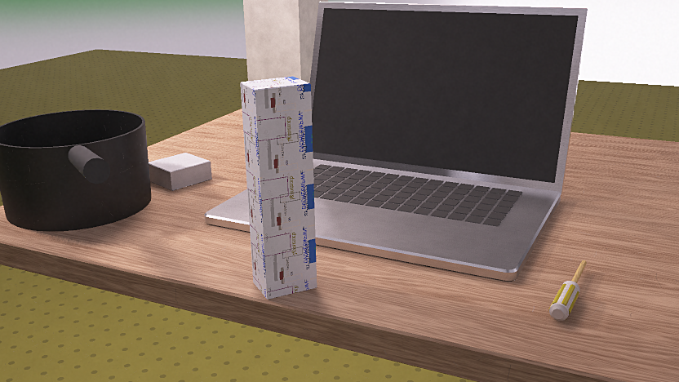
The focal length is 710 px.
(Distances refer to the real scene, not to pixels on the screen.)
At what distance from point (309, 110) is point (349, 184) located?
0.934ft

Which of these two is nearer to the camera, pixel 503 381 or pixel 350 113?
pixel 503 381

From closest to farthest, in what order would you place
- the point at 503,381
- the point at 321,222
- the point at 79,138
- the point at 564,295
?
the point at 503,381
the point at 564,295
the point at 321,222
the point at 79,138

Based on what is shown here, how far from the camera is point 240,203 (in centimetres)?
80.6

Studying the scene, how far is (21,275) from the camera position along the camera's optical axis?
2.26 m

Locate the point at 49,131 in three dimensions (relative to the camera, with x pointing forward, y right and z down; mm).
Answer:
(881, -360, -75)

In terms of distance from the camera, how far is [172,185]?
883 mm

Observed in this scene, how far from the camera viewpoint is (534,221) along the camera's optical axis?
74.3cm

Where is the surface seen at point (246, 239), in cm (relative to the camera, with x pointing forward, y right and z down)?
(74.1, -9.6, 5.1)

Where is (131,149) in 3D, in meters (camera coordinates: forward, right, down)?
(0.792, -0.232, -0.046)

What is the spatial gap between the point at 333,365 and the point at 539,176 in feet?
3.48

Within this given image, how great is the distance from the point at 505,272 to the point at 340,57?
418mm

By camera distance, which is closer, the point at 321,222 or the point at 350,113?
the point at 321,222

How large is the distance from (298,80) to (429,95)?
338 mm

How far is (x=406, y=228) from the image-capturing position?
73.2cm

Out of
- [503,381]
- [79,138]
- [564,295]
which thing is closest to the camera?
[503,381]

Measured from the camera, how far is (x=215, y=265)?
0.68 metres

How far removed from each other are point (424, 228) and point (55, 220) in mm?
395

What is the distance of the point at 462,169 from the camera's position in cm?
87.4

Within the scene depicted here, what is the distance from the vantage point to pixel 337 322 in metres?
0.59

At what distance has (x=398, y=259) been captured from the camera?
0.68m

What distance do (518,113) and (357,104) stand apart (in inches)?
8.23
